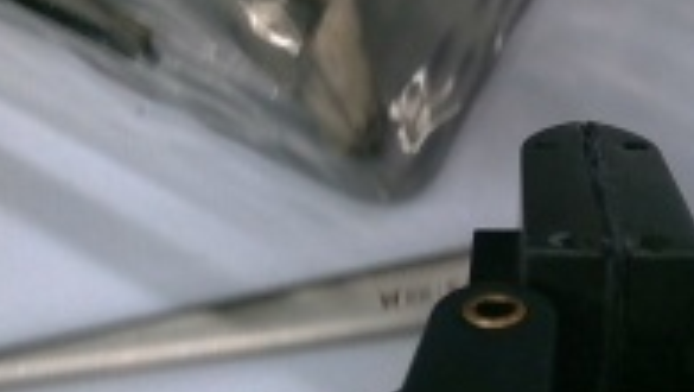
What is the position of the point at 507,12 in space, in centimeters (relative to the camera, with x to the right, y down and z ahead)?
(2.8, -3.2, 13.2)

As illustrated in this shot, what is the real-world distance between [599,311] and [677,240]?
0.42 inches

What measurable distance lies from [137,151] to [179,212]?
15mm

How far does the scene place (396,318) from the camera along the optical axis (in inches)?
5.21

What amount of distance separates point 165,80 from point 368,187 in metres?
0.036

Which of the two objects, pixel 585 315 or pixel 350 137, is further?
pixel 350 137

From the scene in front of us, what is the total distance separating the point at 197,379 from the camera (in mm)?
138

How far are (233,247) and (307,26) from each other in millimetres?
72

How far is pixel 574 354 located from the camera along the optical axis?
76 millimetres

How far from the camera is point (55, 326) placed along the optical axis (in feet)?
0.482

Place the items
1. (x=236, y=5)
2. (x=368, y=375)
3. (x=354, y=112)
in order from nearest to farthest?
(x=236, y=5)
(x=354, y=112)
(x=368, y=375)

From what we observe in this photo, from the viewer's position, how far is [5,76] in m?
0.165

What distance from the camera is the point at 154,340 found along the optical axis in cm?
14.2

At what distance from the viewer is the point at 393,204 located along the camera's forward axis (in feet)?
0.453

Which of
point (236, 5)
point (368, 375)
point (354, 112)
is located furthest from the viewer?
point (368, 375)

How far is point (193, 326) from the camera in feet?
0.462

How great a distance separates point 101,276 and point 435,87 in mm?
70

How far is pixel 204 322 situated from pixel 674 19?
10.0 cm

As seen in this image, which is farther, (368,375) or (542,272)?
(368,375)

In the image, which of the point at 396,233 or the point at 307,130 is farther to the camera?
the point at 396,233

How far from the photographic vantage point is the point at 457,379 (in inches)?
2.50

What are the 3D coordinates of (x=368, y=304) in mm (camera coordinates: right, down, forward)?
(4, 18, 134)

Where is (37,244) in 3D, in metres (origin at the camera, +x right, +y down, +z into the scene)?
(-0.054, 0.008, 0.152)
